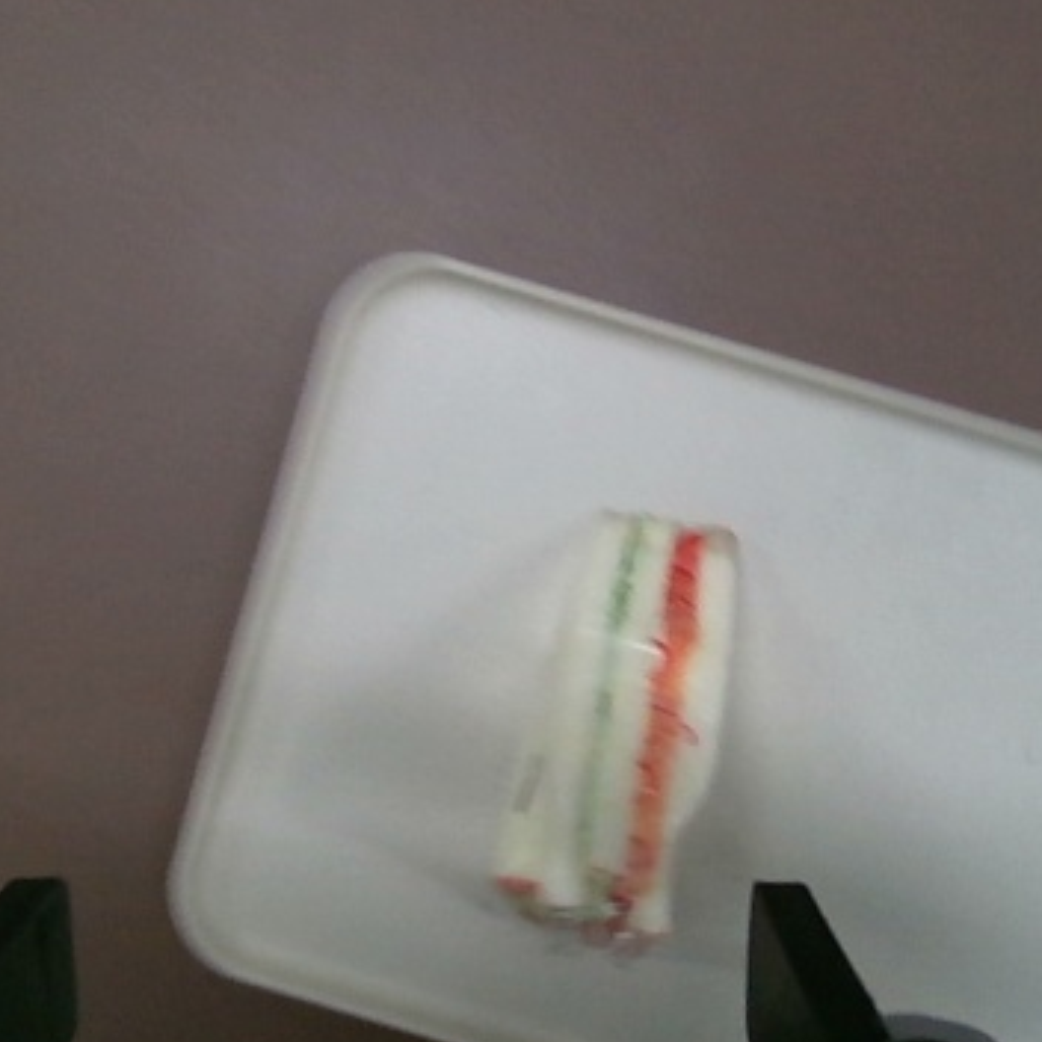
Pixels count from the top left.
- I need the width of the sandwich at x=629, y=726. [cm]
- To grasp the sandwich at x=629, y=726, the gripper must open about 6.0 cm.
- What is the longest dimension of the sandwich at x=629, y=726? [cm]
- In real life, the sandwich at x=629, y=726 is about 13.8 cm long.
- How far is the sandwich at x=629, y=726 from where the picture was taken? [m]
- Relative to the camera, the sandwich at x=629, y=726 sits at a depth of 0.365 m.
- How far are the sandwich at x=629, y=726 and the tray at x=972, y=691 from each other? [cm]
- The distance of the sandwich at x=629, y=726 from the tray at x=972, y=691 is about 13.0 cm.
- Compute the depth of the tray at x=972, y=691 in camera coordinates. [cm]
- The z-distance from the camera to the tray at x=972, y=691 is 40.1 cm.
